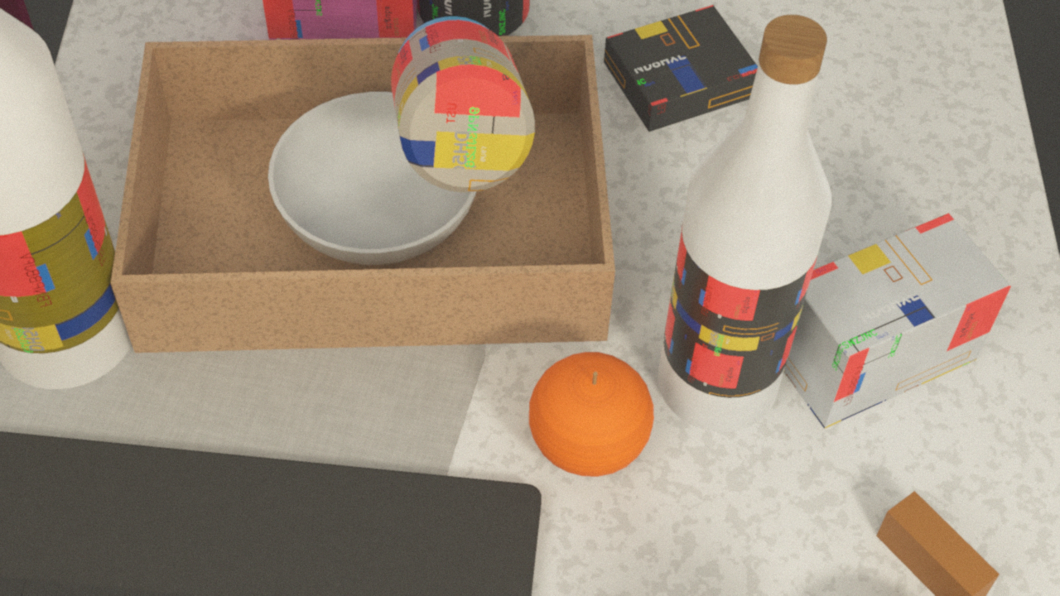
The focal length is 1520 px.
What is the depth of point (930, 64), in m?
1.13
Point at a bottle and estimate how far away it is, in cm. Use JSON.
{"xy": [749, 244], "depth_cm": 79.0}
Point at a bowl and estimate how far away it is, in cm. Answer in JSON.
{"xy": [358, 185], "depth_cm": 103.9}
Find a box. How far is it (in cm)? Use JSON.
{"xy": [893, 319], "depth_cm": 89.4}
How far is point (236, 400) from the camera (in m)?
0.94
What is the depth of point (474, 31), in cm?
94.5
